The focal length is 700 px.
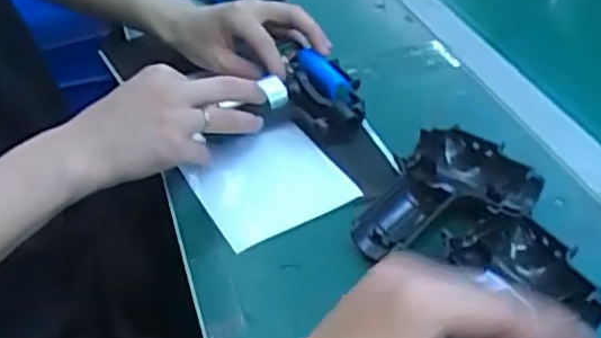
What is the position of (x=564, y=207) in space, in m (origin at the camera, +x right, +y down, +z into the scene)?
(0.197, 0.029, 0.523)

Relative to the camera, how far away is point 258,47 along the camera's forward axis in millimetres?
619

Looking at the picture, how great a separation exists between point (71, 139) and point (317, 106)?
202mm

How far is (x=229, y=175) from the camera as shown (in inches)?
22.82

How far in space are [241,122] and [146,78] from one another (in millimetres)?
84

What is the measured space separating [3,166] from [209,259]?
0.507ft

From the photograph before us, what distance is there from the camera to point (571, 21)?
1.459 m

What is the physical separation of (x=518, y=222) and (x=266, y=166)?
20.8 cm

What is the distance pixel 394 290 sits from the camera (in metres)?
0.302

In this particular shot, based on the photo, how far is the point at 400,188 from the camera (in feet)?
1.713

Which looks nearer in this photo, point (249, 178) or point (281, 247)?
point (281, 247)

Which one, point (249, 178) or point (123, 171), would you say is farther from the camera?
point (249, 178)

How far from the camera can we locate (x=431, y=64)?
681 mm

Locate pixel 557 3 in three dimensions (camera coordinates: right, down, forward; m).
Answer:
(0.529, -0.340, 1.436)

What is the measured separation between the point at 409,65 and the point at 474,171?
184 millimetres

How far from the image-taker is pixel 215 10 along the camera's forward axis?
64.2 centimetres

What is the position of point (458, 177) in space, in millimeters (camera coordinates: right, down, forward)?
(122, 6, 541)

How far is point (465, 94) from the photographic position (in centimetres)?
65.7

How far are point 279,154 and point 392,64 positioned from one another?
0.611 ft

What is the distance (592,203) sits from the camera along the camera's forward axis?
516 millimetres
